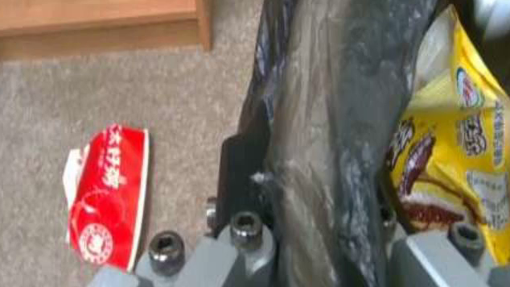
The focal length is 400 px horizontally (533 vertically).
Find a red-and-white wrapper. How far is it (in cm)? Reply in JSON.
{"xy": [107, 172], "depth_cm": 53.9}
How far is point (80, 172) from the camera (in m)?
0.512
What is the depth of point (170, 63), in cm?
67.4
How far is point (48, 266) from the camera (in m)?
0.535
